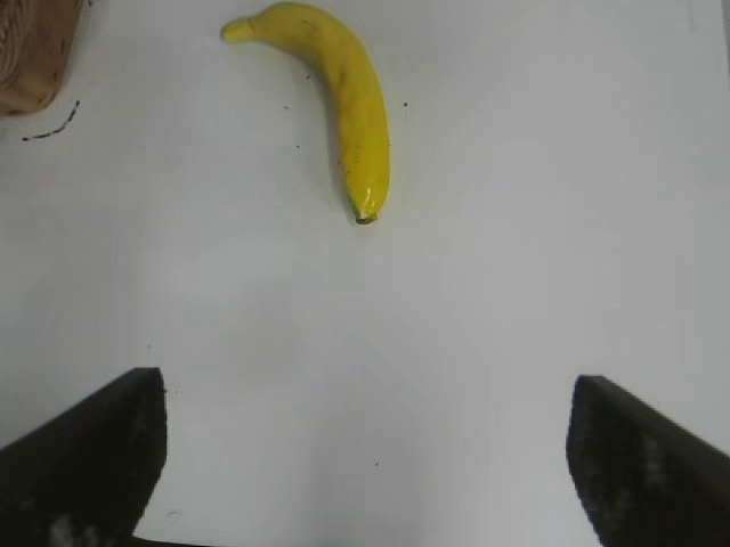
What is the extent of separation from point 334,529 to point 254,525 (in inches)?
1.83

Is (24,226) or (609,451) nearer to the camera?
(609,451)

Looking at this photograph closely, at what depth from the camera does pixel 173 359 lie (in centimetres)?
37.1

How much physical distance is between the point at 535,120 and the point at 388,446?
9.91 inches

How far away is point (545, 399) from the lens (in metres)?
0.37

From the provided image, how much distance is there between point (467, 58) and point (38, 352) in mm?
359

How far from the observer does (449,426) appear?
1.182 ft

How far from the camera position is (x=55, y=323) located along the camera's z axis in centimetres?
37.7

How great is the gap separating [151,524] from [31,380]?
0.12 meters

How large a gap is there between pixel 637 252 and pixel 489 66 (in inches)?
6.79

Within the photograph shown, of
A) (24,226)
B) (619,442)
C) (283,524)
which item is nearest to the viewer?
(619,442)

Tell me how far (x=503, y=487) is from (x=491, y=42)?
0.32 metres

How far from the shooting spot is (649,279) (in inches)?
15.39

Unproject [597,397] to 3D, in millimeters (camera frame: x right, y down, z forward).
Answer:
(42, 25, 109)

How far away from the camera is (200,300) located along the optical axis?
38.2 centimetres

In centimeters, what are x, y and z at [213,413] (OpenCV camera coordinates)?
(-9.5, 9.4, 36.1)

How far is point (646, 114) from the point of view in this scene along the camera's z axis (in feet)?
1.41

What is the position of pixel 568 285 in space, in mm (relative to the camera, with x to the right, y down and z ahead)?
(132, 16, 389)

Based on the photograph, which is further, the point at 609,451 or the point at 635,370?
the point at 635,370

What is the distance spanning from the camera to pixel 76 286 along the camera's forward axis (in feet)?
1.26

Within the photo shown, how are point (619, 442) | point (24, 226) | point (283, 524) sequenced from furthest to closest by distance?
point (24, 226) → point (283, 524) → point (619, 442)

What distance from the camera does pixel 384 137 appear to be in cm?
39.0
